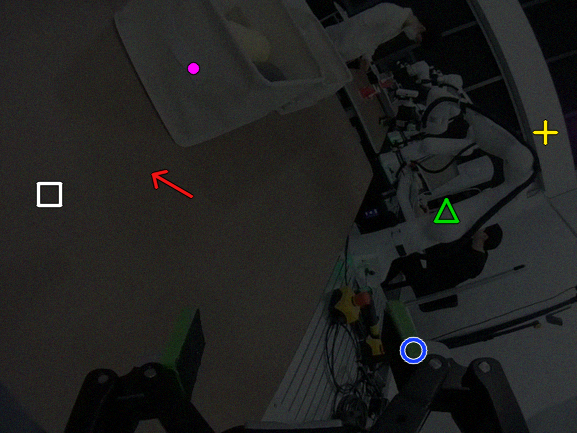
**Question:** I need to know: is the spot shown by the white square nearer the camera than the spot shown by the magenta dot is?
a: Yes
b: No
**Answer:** a

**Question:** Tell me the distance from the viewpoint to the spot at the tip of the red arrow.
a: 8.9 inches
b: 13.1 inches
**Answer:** b

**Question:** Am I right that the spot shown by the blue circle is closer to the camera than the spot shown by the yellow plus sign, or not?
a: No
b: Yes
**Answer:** b

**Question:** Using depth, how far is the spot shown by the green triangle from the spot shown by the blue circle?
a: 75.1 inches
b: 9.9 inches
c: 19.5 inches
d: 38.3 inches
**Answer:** d

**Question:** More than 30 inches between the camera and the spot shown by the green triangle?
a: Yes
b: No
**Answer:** a

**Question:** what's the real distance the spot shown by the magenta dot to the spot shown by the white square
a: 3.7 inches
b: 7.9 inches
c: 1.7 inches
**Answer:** b

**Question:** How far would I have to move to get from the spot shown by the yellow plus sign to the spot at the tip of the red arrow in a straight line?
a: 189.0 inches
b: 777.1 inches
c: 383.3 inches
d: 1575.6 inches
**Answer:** a

